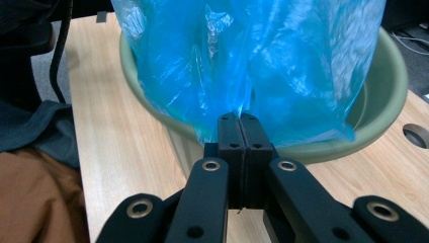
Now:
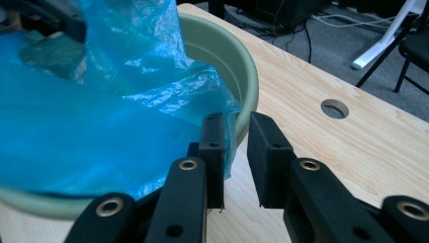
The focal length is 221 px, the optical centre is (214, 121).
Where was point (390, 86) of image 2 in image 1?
out of view
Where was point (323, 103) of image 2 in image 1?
[405, 127]
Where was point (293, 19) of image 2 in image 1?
hidden
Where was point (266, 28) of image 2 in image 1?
hidden
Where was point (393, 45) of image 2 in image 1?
out of view
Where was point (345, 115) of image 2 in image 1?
[427, 146]
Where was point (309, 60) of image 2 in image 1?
hidden
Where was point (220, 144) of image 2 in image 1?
on the gripper
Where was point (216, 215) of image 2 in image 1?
hidden
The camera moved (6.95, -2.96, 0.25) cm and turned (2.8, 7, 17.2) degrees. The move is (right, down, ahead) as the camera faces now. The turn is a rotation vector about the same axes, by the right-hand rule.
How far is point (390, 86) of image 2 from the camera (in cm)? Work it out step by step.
Match in image 1: out of view, so can't triangulate
Depth by eye ≈ 130.1 cm
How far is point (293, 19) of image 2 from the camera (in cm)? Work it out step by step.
Match in image 1: hidden, so can't triangulate
Depth by eye ≈ 156.1 cm
